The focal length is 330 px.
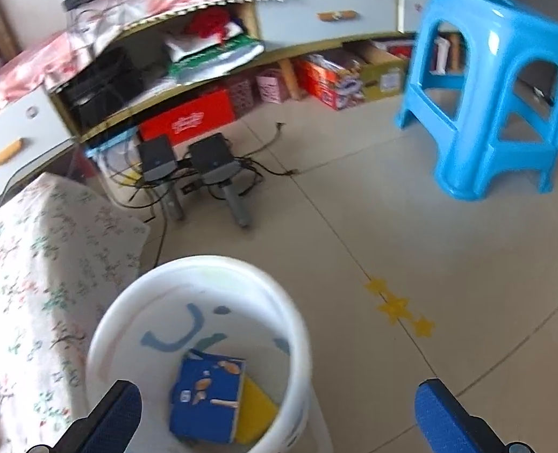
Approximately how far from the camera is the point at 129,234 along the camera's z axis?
52.2cm

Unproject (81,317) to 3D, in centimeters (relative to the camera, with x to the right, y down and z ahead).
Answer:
(-19.7, 8.2, 27.9)

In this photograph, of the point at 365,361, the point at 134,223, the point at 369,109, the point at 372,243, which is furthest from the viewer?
the point at 369,109

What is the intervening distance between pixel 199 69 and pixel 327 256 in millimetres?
570

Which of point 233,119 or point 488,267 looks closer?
point 488,267

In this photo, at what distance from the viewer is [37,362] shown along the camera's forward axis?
0.22 meters

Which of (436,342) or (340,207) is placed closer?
(436,342)

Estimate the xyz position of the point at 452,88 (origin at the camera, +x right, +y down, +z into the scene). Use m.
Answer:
(0.515, -0.443, 0.847)

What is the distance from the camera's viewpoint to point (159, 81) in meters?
0.82

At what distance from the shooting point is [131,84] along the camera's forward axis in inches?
29.77

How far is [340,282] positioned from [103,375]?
447 millimetres

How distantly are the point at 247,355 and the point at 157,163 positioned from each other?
0.53 metres

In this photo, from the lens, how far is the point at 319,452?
307 millimetres

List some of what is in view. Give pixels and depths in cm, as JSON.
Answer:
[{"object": "blue snack box", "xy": [208, 404], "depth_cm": 30.8}, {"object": "floral-clothed table", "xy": [24, 287], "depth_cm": 28.0}]

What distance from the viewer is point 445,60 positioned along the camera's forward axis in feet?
3.64

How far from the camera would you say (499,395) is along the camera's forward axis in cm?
41.0

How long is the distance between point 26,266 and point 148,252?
40.3 centimetres

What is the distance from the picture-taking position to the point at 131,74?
0.74 m
